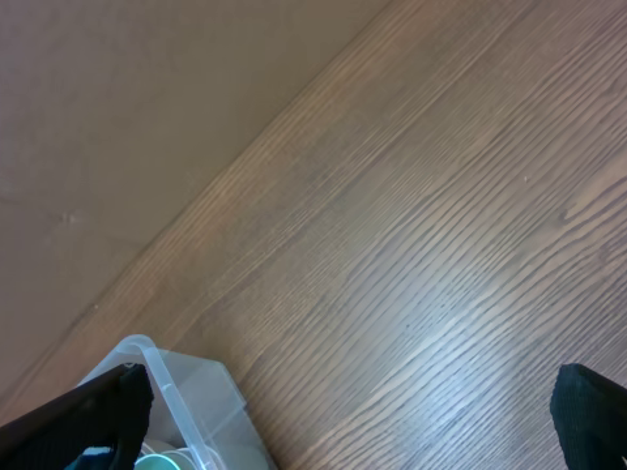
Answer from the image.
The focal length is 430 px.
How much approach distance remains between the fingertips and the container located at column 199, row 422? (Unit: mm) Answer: 205 mm in the pointing direction.
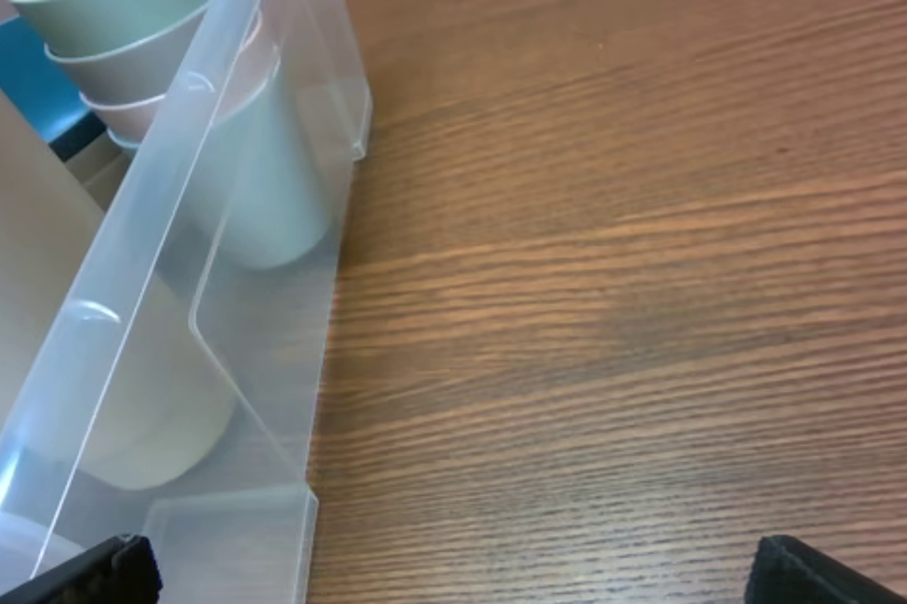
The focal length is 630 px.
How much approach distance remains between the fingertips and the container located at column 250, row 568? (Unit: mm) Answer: 83 mm in the pointing direction.
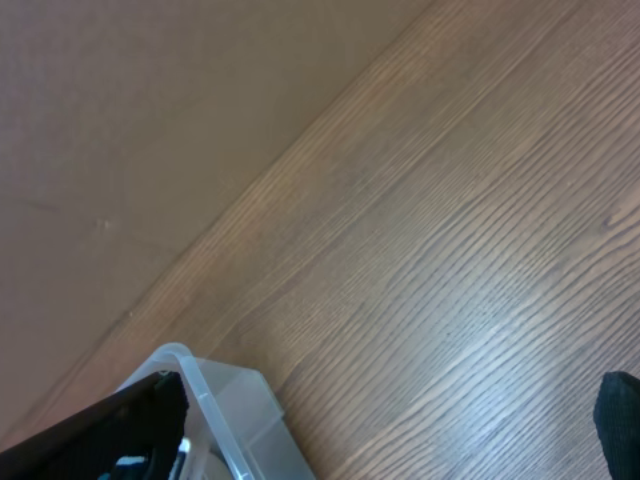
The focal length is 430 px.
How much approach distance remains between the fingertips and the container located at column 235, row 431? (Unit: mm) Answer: 205 mm in the pointing direction.
